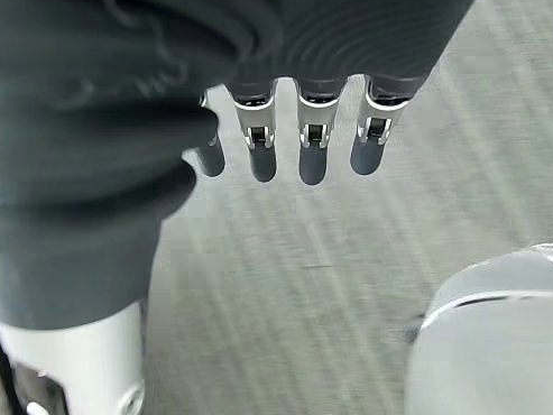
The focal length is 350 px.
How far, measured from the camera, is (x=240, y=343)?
80.9 cm

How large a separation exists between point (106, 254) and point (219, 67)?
3.9 centimetres

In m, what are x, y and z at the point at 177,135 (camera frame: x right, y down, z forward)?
(-0.018, -0.013, 0.065)

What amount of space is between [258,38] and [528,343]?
232mm

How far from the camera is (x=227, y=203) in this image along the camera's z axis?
2.626 ft

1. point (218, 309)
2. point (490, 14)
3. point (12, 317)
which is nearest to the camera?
point (12, 317)

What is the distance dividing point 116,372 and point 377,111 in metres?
0.127

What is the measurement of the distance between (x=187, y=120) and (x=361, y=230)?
65.4 centimetres

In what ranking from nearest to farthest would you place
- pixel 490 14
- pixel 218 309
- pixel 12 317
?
pixel 12 317 → pixel 490 14 → pixel 218 309

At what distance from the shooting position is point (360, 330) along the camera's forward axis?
70.4 centimetres

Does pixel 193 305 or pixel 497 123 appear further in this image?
pixel 193 305

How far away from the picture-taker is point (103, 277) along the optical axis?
6.3 centimetres

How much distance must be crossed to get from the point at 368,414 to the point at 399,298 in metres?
0.254

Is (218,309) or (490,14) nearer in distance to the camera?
(490,14)

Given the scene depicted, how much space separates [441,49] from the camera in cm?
8.4

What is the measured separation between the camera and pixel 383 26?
70 millimetres

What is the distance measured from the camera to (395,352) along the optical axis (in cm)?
68.2

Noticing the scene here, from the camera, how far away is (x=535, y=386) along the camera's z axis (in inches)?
7.09

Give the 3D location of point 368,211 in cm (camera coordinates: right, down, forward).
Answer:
(17.9, 0.9, 68.4)

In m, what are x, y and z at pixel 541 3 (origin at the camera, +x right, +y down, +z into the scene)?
(0.423, -0.325, 0.569)

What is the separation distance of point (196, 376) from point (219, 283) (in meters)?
0.249

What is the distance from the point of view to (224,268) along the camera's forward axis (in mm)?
812
